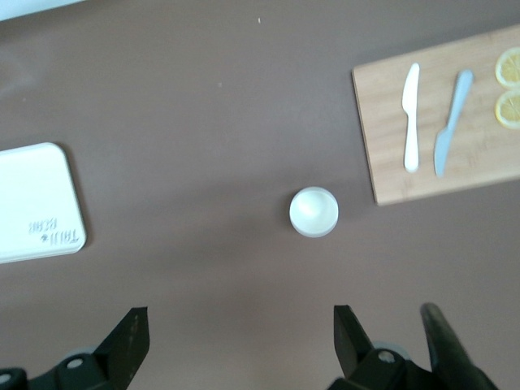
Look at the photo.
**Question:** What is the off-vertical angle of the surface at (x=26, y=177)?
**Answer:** 89 degrees

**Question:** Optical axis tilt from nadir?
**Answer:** 10 degrees

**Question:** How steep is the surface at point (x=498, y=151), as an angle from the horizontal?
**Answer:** 2 degrees

